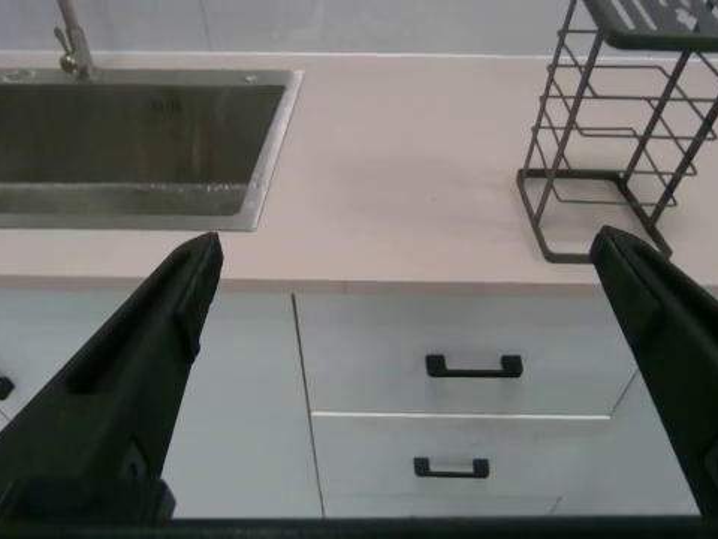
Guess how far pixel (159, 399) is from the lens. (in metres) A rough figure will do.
It's roughly 0.09 m from the lens.
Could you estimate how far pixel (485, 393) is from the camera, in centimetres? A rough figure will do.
Looks like 54 cm.
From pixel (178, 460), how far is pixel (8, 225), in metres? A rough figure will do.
Straight line: 0.35 m.
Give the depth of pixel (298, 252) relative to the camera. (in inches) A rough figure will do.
It's 17 in away.
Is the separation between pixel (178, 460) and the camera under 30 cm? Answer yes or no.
no
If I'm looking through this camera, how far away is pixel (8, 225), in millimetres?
469 mm or so.
